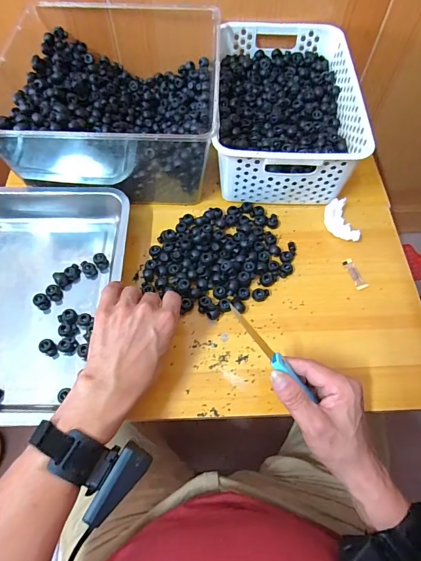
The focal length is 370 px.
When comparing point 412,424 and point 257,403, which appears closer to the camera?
point 257,403

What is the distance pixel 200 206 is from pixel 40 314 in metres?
0.272

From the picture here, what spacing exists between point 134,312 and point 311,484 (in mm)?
344

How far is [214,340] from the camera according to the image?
0.459 meters

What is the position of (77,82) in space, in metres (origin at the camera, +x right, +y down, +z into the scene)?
(-0.212, -0.315, 0.584)

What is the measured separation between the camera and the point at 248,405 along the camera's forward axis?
42.4 centimetres

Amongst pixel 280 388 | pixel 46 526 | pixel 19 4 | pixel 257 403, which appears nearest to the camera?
pixel 46 526

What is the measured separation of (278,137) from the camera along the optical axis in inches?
21.22

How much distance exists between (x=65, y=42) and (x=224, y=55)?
265 mm

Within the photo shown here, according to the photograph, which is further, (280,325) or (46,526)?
(280,325)

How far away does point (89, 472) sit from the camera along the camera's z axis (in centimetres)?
31.8

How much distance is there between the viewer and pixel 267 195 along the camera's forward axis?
53.5cm

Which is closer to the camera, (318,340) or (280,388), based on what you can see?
(280,388)

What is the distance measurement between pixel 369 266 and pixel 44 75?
56.6 centimetres

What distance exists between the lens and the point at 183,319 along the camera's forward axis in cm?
47.5

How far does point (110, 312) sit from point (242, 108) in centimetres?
37.9

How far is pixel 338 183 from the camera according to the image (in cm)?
50.9

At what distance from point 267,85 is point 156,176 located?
262 mm

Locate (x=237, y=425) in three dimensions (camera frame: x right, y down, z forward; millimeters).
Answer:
(68, 365, 922)

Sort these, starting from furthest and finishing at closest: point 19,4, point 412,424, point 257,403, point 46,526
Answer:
point 412,424 → point 19,4 → point 257,403 → point 46,526

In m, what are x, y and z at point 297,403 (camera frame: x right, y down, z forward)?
(0.083, 0.117, 0.350)

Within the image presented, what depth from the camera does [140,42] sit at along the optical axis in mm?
631

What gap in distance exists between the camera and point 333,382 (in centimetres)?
35.8
